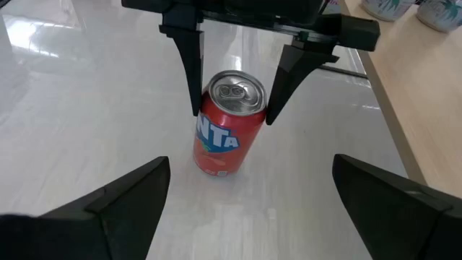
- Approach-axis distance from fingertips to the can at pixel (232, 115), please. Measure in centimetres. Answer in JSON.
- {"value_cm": 9.9}
